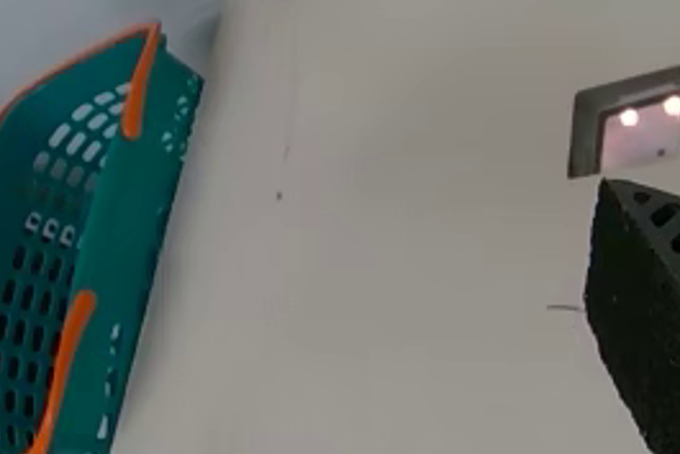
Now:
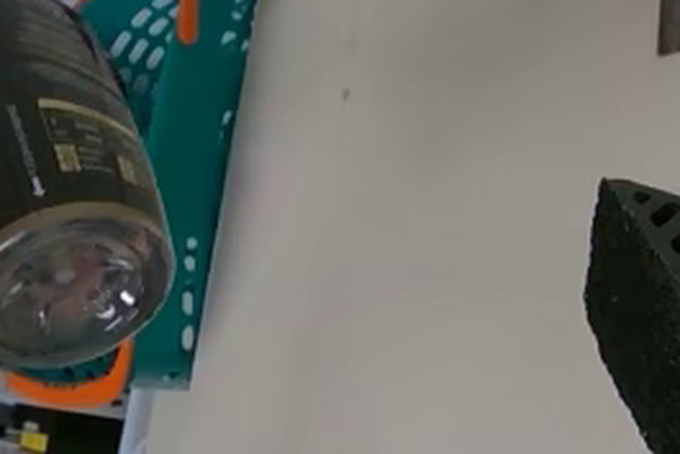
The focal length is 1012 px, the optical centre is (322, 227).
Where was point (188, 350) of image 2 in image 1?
[104, 437]
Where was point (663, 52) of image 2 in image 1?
[572, 175]
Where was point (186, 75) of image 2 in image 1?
[126, 168]
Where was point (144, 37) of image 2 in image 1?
[83, 130]
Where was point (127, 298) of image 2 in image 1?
moved
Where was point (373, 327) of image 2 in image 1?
[293, 416]
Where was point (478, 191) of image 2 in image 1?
[400, 292]
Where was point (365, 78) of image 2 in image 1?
[299, 182]
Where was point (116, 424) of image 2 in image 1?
out of view
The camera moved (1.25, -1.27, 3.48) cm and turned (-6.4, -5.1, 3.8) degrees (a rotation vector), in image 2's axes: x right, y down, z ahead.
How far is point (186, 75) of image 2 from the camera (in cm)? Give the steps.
Same point in image 1: (126, 168)
Lens distortion: small
With the camera's turn undone = (126, 168) rotated by (6.4, 5.1, -3.8) degrees = (209, 65)
Parallax in x = 209 − 186 = 23 px
Pixels from centre = 209 − 322 = -113 px
Depth = (focal length × move right − pixels from centre × move ahead) / parallax = (1012 × 1.25 − (-113) × 3.48) / 23 = (1265 − (-393.24)) / 23 = 1658.24 / 23 = 72.1 cm
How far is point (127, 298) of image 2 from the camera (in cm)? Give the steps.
Same point in image 1: it moved, so can't triangulate
Estimated depth ≈ 28.9 cm
